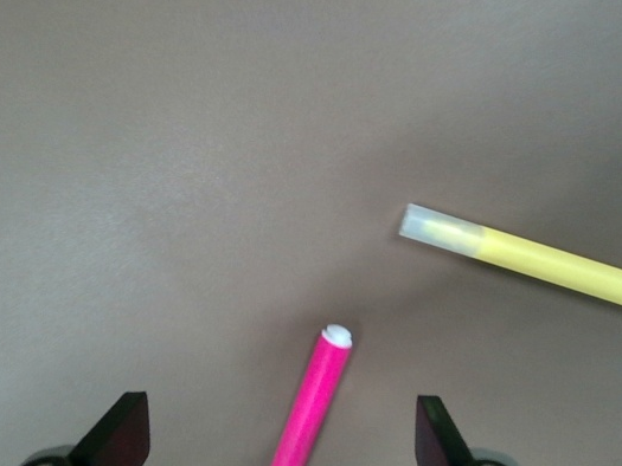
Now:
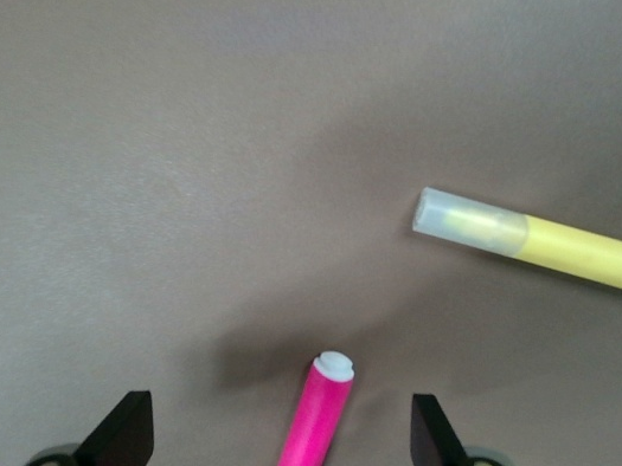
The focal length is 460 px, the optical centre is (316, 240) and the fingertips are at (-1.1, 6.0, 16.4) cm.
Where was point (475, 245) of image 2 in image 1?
[445, 247]
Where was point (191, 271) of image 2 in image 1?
[230, 260]
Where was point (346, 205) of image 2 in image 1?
[350, 214]
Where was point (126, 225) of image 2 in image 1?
[181, 224]
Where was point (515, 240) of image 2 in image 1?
[473, 245]
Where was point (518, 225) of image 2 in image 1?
[476, 233]
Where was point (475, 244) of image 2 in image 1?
[445, 246]
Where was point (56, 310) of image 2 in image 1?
[122, 288]
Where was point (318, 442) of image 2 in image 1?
[318, 406]
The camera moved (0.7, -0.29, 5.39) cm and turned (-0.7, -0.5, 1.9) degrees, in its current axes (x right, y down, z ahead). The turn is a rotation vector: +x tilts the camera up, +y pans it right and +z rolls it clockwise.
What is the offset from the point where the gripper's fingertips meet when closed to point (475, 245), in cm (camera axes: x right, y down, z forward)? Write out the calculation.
In image 1: (445, 247)
Lens distortion: small
Corrected for the turn = (445, 247) rotated by (0.7, 0.5, -1.9) degrees = (449, 237)
Shift in x = 449 - 475 = -26 px
Pixels from centre = 449 - 316 = 133 px
Depth = (focal length * move right - pixels from centre * move ahead) / shift = (460 * 0.7 - 133 * 5.39) / (-26) = (322 - 716.87) / (-26) = -394.87 / (-26) = 15.2 cm
Right of the camera = (x - centre x) * depth / focal length = (475 - 316) * 15.2 / 460 = 5.3 cm
Down from the camera = (y - centre y) * depth / focal length = (245 - 240) * 15.2 / 460 = 0.2 cm
From the fingertips = (right, down, depth) - fingertips = (5.3, 0.2, 15.2) - (-1.1, 6.0, 16.4) = (6.4, -5.8, -1.2) cm
Between the fingers? no
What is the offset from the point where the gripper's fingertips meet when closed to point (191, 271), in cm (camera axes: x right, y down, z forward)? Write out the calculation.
In image 1: (230, 260)
Lens distortion: small
Corrected for the turn = (230, 260) rotated by (0.7, 0.5, -1.9) degrees = (235, 257)
Shift in x = 235 - 191 = 44 px
Pixels from centre = 235 - 316 = -81 px
Depth = (focal length * move right - pixels from centre * move ahead) / shift = (460 * 0.7 - (-81) * 5.39) / 44 = (322 - (-436.59)) / 44 = 758.59 / 44 = 17.2 cm
Right of the camera = (x - centre x) * depth / focal length = (191 - 316) * 17.2 / 460 = -4.7 cm
Down from the camera = (y - centre y) * depth / focal length = (271 - 240) * 17.2 / 460 = 1.2 cm
From the fingertips = (right, down, depth) - fingertips = (-4.7, 1.2, 17.2) - (-1.1, 6.0, 16.4) = (-3.6, -4.8, 0.8) cm
Between the fingers? no
